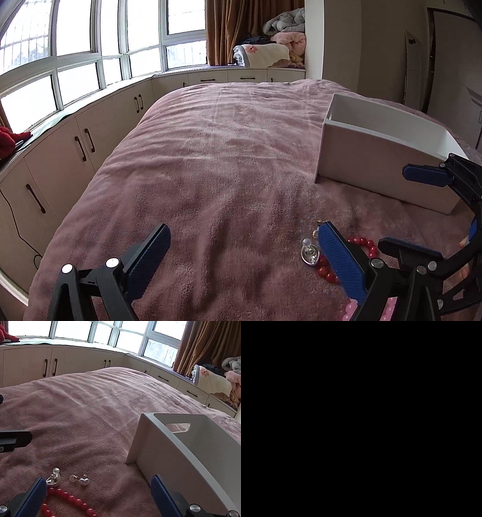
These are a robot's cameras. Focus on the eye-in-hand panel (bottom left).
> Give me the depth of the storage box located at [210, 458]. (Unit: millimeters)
It's roughly 272 millimeters from the lens.
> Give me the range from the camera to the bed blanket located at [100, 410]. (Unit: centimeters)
Estimated at 35.6 centimeters.
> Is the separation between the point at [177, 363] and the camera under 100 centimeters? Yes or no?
No.
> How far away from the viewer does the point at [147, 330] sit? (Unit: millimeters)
Estimated at 2051 millimeters.
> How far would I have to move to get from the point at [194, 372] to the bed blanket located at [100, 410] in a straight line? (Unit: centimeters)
Estimated: 156.7 centimeters.
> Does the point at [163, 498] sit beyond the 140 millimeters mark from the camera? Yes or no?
No.
